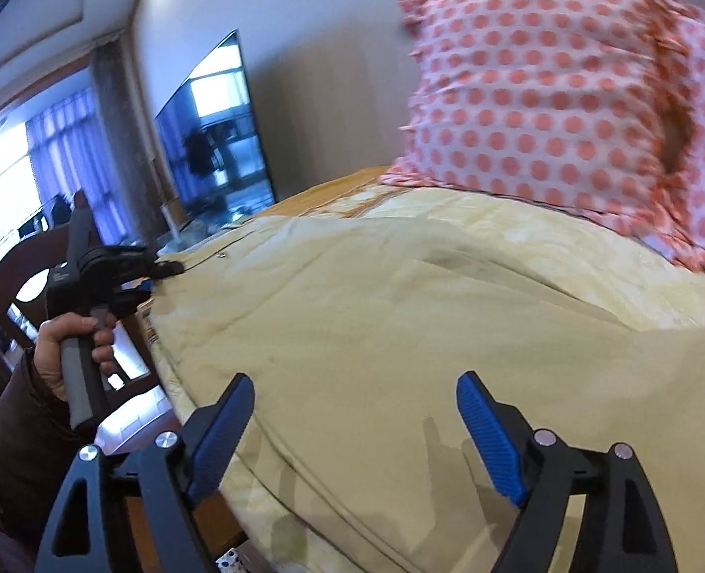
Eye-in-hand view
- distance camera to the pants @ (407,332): 21 cm
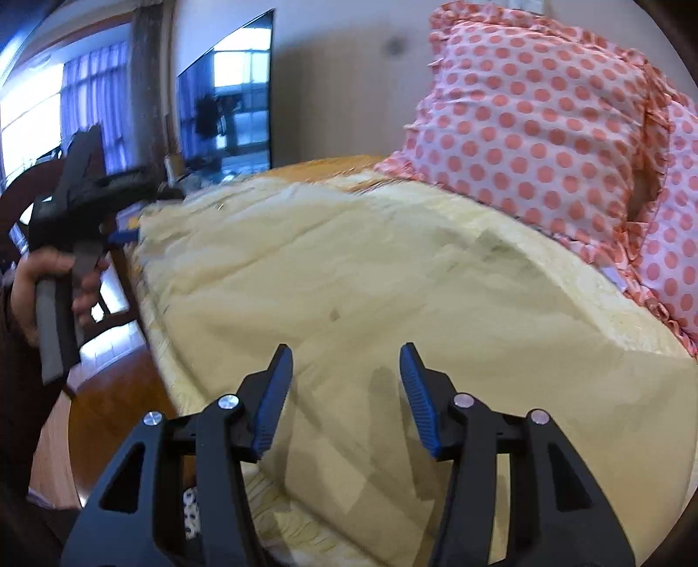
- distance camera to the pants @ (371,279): 20 cm
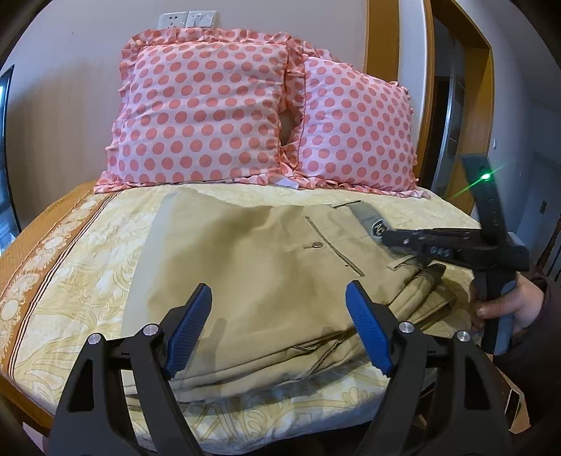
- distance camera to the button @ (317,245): 24 cm
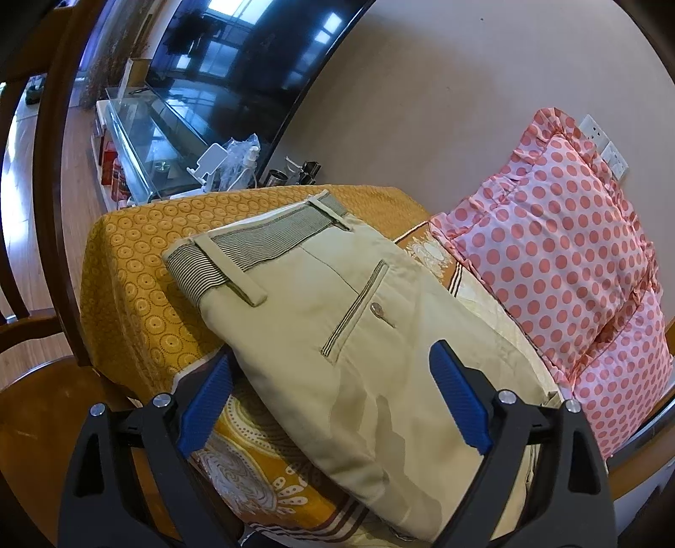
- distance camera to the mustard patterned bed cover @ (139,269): 11 cm
